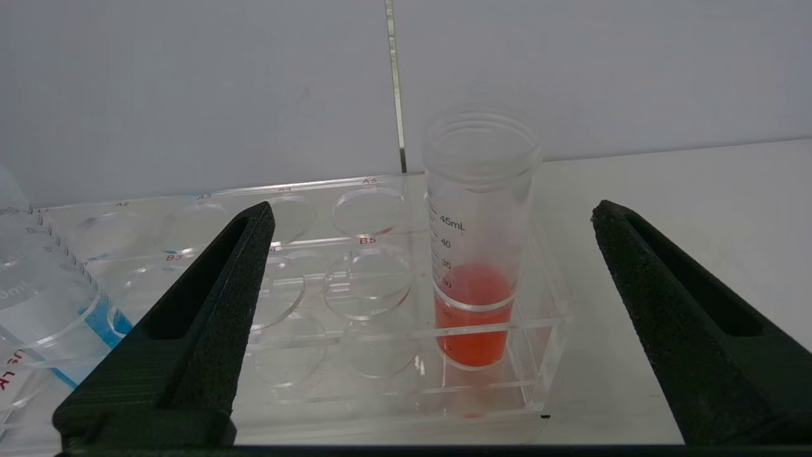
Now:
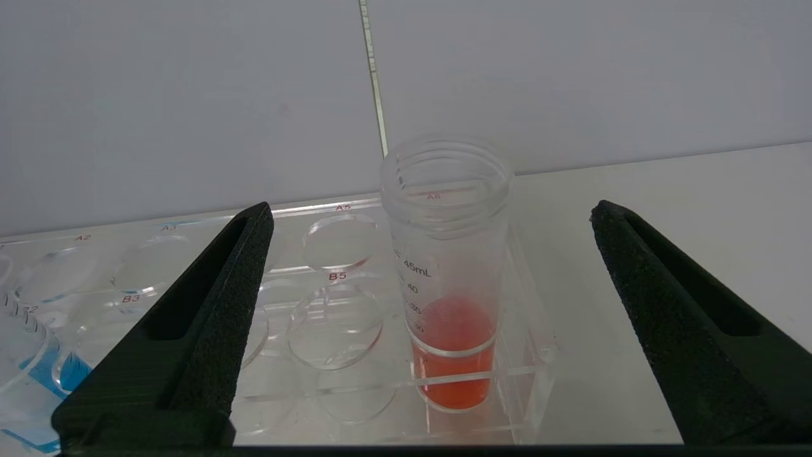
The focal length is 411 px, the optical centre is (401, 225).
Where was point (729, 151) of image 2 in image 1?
[727, 146]
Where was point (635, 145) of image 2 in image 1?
[638, 138]
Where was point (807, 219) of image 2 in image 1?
[800, 211]
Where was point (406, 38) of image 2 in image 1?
[426, 27]
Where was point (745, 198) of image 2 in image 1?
[742, 191]
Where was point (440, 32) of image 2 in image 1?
[458, 22]
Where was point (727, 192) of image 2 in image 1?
[725, 185]
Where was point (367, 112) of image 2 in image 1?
[384, 98]
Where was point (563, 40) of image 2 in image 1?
[574, 33]
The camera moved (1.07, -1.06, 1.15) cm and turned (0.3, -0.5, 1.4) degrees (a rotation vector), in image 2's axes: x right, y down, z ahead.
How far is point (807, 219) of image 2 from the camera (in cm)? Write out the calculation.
Same point in image 1: (800, 211)
Lens distortion: small
With the camera's turn undone = (800, 211) rotated by (-0.3, 0.5, -1.4) degrees = (806, 203)
Disparity in y = 203 − 219 = -16 px
Pixels from centre = 203 − 225 = -22 px
Depth = (focal length × move down − pixels from centre × move ahead) ÷ disparity = (411 × (-1.06) − (-22) × 1.15) ÷ (-16) = (-435.66 − (-25.3)) ÷ (-16) = -410.36 ÷ (-16) = 25.6 cm
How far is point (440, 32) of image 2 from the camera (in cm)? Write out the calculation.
Same point in image 1: (458, 22)
Lens distortion: small
With the camera's turn undone = (458, 22) rotated by (-0.3, 0.5, -1.4) degrees = (457, 23)
Disparity in x = 457 − 440 = 17 px
Pixels from centre = 457 − 401 = 56 px
Depth = (focal length × move right − pixels from centre × move ahead) ÷ disparity = (411 × 1.07 − 56 × 1.15) ÷ 17 = (439.77 − 64.4) ÷ 17 = 375.37 ÷ 17 = 22.1 cm
